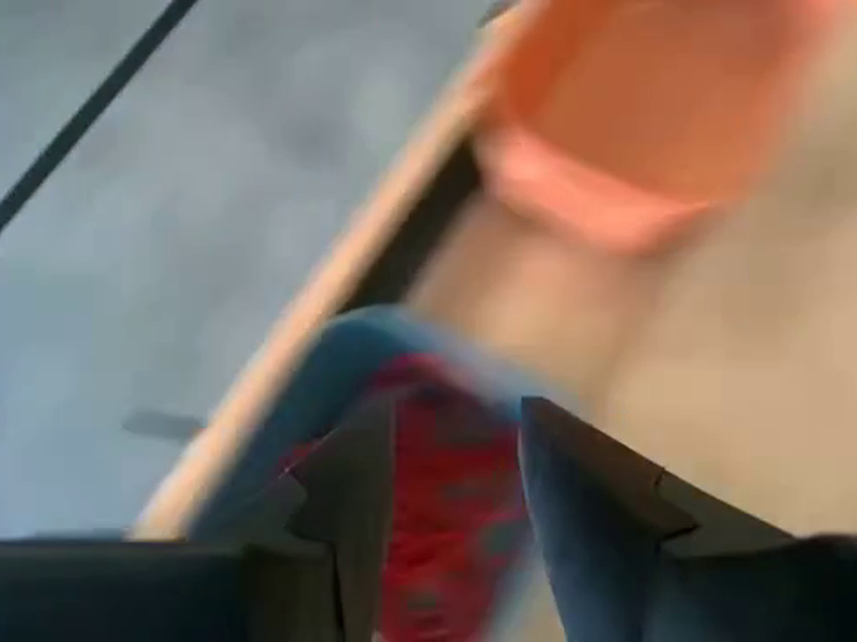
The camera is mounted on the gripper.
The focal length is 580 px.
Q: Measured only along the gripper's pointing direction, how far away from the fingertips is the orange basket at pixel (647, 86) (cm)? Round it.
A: Something like 19 cm.
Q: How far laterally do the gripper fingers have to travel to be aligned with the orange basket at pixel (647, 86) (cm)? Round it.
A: 10 cm right, roughly.
